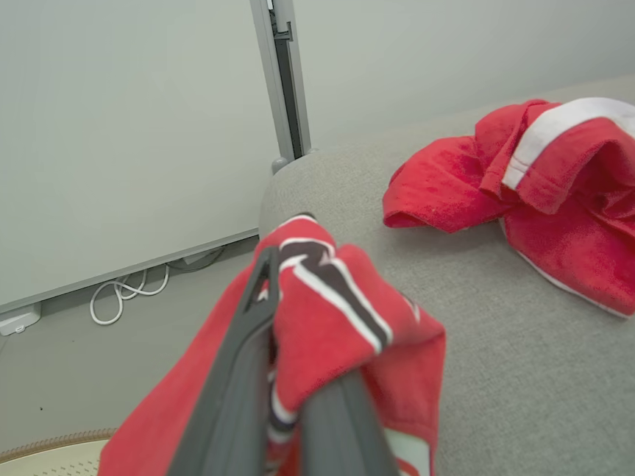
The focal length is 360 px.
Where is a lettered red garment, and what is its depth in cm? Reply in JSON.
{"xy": [631, 176], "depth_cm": 19.8}
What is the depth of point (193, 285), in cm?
88.2
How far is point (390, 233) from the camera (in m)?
0.324
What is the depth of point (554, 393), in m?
0.194
